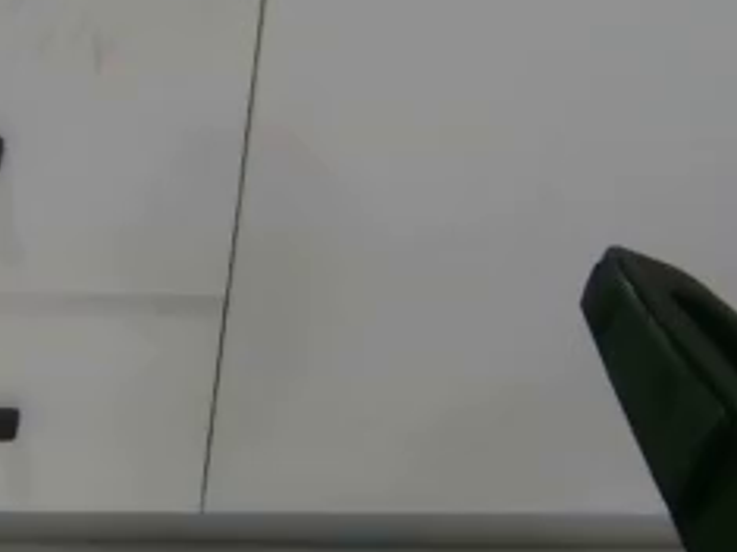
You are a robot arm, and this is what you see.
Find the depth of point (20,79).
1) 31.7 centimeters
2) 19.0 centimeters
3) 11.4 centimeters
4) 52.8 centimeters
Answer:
4)
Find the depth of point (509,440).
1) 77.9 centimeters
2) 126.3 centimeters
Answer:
1)
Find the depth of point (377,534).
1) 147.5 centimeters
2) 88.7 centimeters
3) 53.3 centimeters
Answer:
2)
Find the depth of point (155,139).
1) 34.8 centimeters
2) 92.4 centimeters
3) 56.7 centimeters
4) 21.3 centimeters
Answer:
3)
